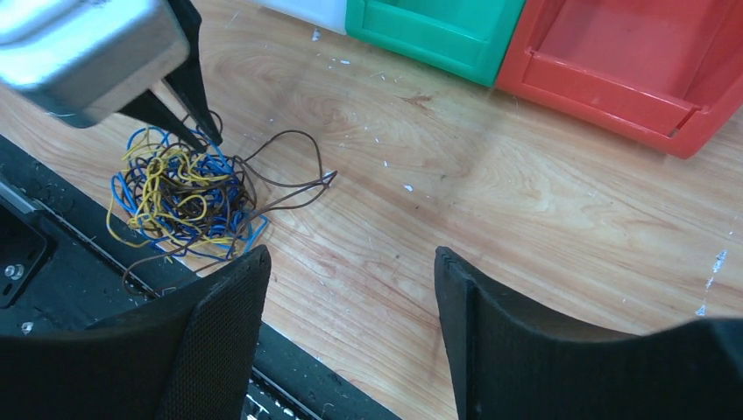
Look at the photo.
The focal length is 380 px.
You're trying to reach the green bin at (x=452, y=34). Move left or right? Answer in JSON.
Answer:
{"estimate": "right"}
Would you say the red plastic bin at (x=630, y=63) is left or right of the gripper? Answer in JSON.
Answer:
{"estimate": "right"}
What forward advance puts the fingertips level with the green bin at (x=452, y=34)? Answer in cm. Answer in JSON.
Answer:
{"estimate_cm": 16.7}
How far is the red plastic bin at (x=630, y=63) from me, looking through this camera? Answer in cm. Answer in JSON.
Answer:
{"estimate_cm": 25.8}
